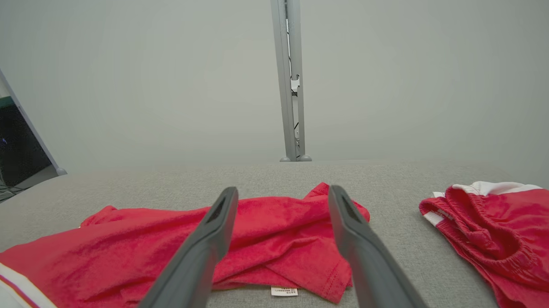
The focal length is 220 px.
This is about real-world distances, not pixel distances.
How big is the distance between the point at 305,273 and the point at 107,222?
23.9cm

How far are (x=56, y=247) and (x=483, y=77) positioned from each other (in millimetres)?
928

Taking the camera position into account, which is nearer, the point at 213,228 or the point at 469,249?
the point at 213,228

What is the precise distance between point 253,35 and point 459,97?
601 mm

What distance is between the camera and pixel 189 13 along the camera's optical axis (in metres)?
0.642

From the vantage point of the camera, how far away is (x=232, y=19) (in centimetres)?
63.4

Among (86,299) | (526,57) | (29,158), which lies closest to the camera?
(86,299)

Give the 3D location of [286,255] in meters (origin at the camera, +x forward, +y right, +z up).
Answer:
(0.217, 0.012, -0.102)

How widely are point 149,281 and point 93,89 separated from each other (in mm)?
824

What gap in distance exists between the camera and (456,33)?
1.850ft

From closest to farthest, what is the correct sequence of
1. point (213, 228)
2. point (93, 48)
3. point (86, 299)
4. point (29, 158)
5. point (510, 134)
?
point (213, 228) → point (86, 299) → point (510, 134) → point (93, 48) → point (29, 158)

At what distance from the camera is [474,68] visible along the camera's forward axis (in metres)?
0.587

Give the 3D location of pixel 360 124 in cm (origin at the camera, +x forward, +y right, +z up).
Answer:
(70.6, 26.7, 9.3)

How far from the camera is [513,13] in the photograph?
1.706ft

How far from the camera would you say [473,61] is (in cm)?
58.0

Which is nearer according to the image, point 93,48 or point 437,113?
point 437,113

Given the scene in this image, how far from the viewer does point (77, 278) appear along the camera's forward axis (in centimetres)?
20.7

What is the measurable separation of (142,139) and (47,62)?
14.96 inches

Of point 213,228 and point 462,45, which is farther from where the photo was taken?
point 462,45

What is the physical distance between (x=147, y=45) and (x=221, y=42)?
229 mm

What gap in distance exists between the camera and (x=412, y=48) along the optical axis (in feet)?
1.960

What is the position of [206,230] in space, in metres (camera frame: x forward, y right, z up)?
(0.078, -0.024, -0.027)

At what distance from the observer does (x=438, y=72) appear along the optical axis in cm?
60.9
